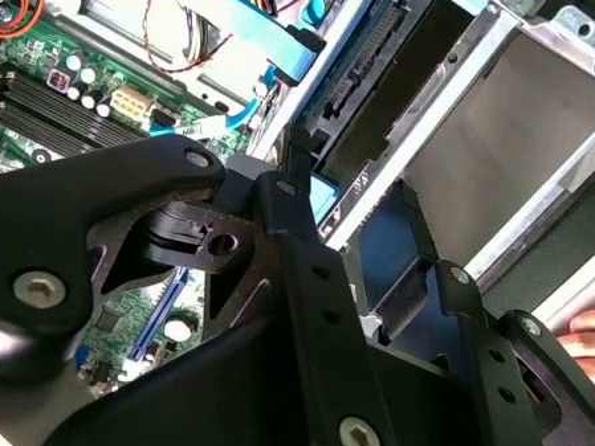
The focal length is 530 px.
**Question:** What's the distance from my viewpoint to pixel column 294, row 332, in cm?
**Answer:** Estimated at 7.7 centimetres.

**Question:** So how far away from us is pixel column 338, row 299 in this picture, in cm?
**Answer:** That's 8.7 centimetres.

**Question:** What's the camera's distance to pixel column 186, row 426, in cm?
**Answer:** It's roughly 6.4 centimetres from the lens.

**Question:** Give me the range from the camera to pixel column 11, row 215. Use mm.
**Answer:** I'd say 74 millimetres.

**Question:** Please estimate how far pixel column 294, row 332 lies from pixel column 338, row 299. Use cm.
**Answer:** Just about 1.3 centimetres.

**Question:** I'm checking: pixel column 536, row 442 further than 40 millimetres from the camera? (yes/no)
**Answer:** yes

